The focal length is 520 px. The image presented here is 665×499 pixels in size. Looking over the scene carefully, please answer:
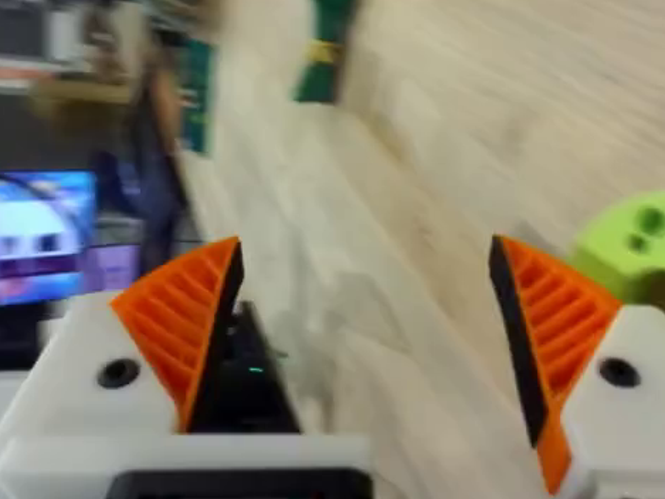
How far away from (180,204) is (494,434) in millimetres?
836

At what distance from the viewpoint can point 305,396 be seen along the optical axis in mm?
481

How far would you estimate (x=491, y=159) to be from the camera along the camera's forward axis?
0.841 ft

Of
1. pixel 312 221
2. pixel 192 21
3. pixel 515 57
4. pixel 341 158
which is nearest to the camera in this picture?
pixel 515 57

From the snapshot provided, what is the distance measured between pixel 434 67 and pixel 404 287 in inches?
5.30

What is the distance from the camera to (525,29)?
234 millimetres

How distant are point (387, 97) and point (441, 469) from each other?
0.771ft

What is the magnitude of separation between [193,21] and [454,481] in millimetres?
696

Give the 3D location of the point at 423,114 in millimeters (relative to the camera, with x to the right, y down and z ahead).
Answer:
(54, -81, 305)

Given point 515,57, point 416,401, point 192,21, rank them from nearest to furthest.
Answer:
point 515,57
point 416,401
point 192,21

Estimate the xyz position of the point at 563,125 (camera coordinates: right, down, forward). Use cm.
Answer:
(9.9, -5.3, 21.7)

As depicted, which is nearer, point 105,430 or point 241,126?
point 105,430

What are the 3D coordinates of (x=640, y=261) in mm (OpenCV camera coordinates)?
(103, 4, 168)

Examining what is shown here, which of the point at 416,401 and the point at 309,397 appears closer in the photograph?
the point at 416,401

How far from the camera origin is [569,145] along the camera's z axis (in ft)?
0.705

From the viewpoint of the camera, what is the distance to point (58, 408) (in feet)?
0.458

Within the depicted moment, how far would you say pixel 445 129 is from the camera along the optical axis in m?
0.288

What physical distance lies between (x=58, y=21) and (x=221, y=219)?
4769 mm

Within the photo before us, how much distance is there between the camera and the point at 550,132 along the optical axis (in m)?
0.223

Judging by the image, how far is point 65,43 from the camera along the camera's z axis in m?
4.562

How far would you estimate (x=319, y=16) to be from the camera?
0.376 meters

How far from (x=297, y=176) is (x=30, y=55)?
16.260 ft

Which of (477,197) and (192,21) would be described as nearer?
(477,197)
